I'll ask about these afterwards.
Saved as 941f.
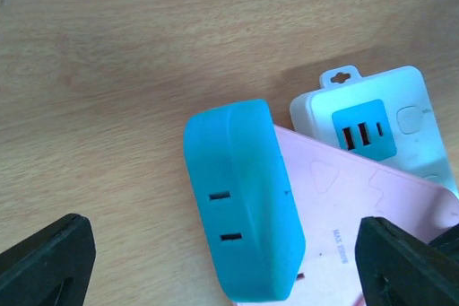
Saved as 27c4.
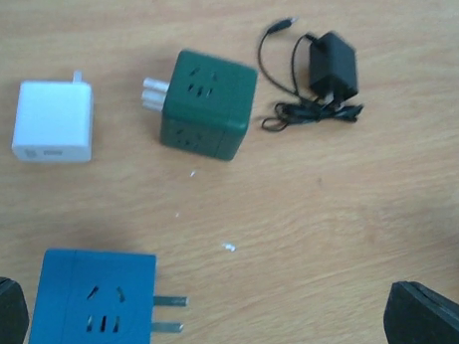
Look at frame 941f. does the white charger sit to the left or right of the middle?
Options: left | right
right
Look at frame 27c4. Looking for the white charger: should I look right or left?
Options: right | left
left
